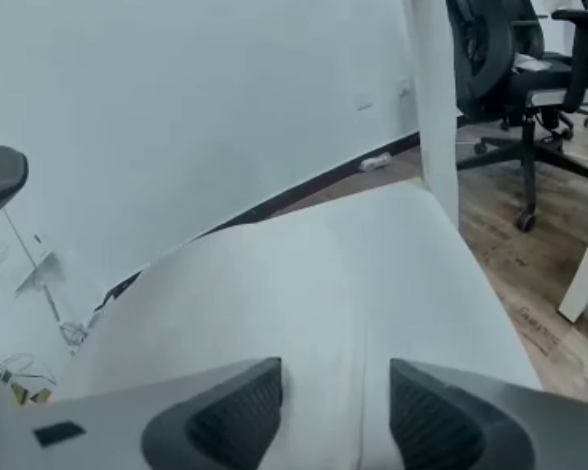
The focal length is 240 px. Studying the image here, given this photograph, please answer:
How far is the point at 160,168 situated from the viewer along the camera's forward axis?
1048mm

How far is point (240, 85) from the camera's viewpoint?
96.5cm

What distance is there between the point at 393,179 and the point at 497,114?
0.562 m

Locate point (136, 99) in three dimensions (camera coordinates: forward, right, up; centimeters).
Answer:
(89.1, -68.3, 56.7)

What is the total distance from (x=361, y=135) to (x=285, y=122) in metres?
0.400

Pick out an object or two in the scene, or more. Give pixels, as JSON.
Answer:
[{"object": "cushion", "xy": [304, 280]}]

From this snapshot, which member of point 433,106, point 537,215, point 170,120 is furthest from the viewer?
point 170,120

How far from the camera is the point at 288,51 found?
0.933 m

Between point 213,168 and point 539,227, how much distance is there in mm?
1295

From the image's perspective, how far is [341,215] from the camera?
0.756 ft

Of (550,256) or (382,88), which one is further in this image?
(382,88)

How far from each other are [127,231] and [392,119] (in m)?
1.480

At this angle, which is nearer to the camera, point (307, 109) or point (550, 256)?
point (550, 256)

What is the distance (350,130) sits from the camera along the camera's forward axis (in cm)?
114.3

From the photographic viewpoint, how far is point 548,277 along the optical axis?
1.312 feet

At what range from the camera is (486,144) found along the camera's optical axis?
0.895m

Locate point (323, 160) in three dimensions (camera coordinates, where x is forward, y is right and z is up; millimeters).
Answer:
(1192, 143, 379)

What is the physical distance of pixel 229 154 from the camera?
3.577ft
